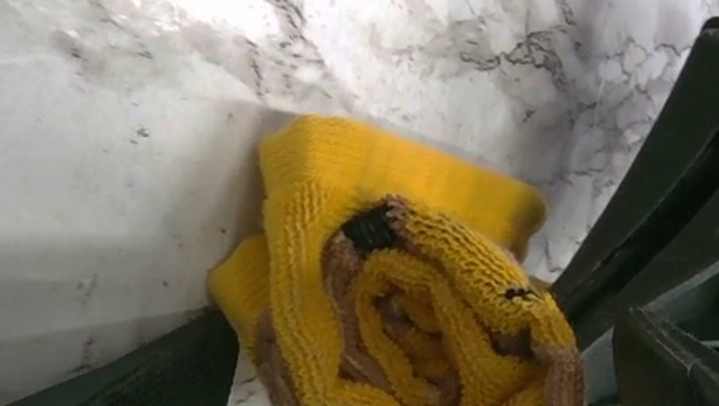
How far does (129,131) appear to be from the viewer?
0.419 ft

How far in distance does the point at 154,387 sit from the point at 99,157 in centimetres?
3.9

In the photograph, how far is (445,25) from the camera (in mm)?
186

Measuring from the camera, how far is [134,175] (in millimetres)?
131

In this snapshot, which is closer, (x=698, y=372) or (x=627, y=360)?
(x=698, y=372)

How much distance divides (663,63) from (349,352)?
0.249m

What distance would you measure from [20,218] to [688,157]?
15.7 cm

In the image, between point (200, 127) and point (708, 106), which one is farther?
point (708, 106)

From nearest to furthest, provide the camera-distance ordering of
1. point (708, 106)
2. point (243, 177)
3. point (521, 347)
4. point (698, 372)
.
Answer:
point (698, 372) → point (521, 347) → point (243, 177) → point (708, 106)

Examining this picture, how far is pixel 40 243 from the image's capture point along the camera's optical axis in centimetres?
12.1

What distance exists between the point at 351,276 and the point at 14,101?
64mm

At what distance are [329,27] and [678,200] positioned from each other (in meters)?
0.105

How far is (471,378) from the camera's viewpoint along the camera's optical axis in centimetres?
13.1

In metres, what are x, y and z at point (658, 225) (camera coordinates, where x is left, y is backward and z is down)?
(-0.083, -0.190, 0.006)

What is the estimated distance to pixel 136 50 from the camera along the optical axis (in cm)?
12.5

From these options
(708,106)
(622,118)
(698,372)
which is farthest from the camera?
(622,118)

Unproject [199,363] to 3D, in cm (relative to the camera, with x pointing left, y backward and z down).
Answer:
(2.8, -13.2, 2.9)

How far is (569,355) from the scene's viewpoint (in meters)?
0.121

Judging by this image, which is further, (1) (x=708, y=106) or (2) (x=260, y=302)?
(1) (x=708, y=106)

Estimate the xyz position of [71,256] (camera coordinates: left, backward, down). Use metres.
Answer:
(0.047, -0.126, 0.009)

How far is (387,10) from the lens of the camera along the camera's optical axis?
169 mm

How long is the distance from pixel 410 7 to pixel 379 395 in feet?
0.309

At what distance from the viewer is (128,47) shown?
12.4 centimetres
